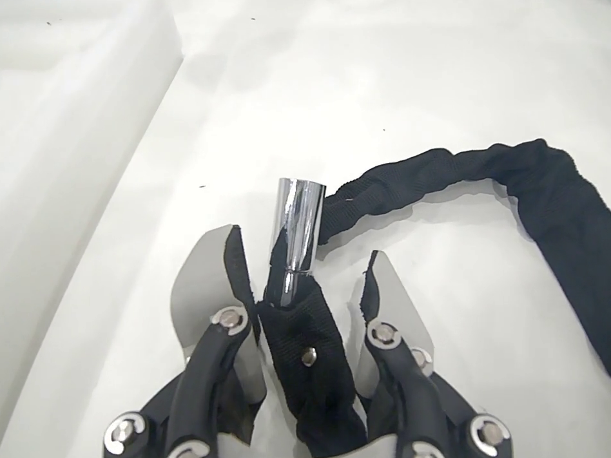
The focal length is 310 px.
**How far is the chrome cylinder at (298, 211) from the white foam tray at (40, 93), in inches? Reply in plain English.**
My estimate is 6.5 inches.

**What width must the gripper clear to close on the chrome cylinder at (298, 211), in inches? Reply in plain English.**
It's about 0.7 inches across.

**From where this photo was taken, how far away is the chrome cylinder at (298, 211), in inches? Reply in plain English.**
The chrome cylinder at (298, 211) sits about 4.7 inches away.

